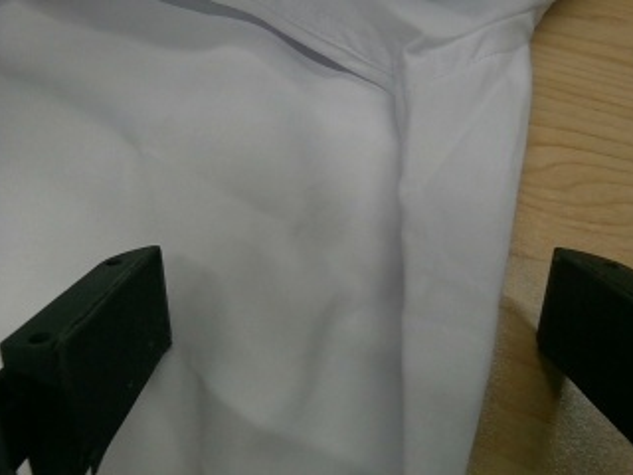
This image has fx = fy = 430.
Input: Report the depth value at the surface at (568, 224). I need it in centimeters. Just the number.
Output: 11
Input: Say the depth of the surface at (305, 396). I need it in centimeters. Just the number.
Output: 9
Input: So how far away from us is the surface at (131, 238) in this picture (centimeters)? Just the number.
Output: 11
Input: Along the viewing direction, how far away is the surface at (479, 147) (centimeters)? Just the number.
Output: 10
Input: Depth ordering question: the surface at (537, 394) in front of the surface at (14, 390) relative to the camera? Answer yes or no.
Output: No.
